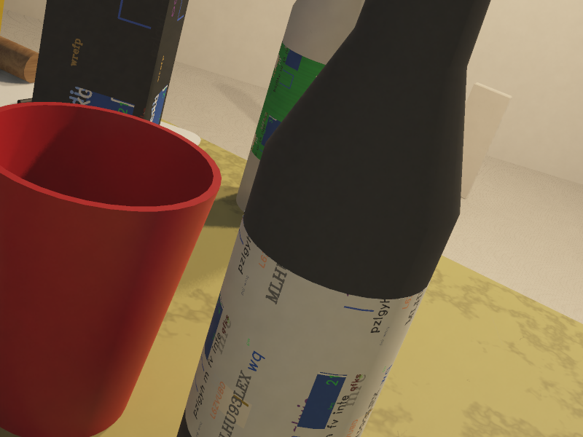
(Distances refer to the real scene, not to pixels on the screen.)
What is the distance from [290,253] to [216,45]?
11.246 feet

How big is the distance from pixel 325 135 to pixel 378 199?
0.85 inches

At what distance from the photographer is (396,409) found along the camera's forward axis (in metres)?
0.344

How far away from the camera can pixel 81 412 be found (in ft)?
0.854

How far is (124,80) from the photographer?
1.471 ft

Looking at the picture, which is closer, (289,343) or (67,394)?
(289,343)

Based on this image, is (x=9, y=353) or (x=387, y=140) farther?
(x=9, y=353)

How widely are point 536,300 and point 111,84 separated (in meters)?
2.088

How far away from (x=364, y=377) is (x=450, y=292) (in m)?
0.277

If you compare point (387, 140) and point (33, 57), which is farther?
point (33, 57)

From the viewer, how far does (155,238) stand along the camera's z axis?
225mm

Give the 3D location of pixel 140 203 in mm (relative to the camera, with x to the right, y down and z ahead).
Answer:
(-62, -6, 290)

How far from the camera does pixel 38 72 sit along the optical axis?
0.450m

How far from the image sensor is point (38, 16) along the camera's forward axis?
11.330 feet

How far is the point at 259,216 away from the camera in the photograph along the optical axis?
0.653 ft

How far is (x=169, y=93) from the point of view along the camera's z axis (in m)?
3.050

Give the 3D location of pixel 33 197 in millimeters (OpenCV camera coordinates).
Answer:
(-76, -6, 208)
